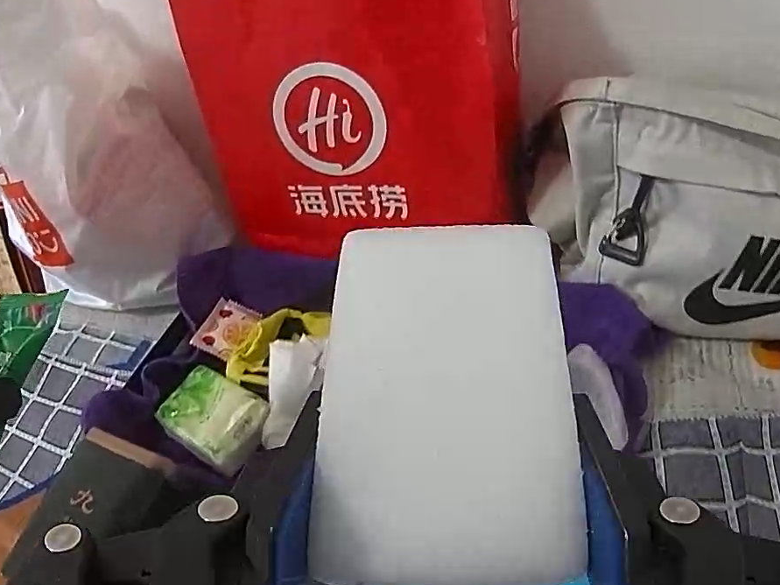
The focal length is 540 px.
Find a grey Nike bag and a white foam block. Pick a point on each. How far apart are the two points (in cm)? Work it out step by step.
Grey Nike bag: pixel (742, 215), depth ≈ 31.4 cm
White foam block: pixel (446, 433), depth ≈ 9.8 cm
Difference in the image plane ≈ 20.2 cm
Depth difference = 31.4 − 9.8 = 21.6 cm
Straight-line distance = √(difference in the image plane² + depth difference²) = √(20.2² + 21.6²) = 29.6 cm
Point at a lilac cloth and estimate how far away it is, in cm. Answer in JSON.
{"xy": [601, 319], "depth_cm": 35.5}
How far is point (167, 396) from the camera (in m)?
0.34
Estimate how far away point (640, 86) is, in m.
0.32
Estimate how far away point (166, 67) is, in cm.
46.5
